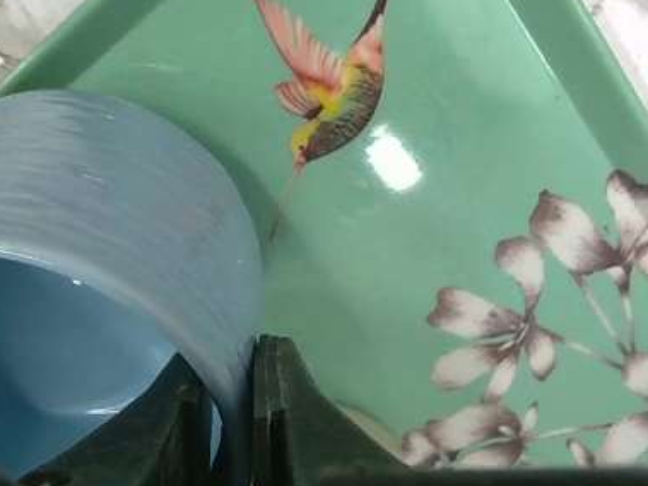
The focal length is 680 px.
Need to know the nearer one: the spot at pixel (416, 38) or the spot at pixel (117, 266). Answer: The spot at pixel (117, 266)
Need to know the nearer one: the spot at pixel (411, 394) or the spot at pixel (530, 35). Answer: The spot at pixel (530, 35)
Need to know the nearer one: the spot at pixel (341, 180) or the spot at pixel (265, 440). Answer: The spot at pixel (265, 440)
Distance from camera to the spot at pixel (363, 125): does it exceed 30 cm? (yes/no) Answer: No
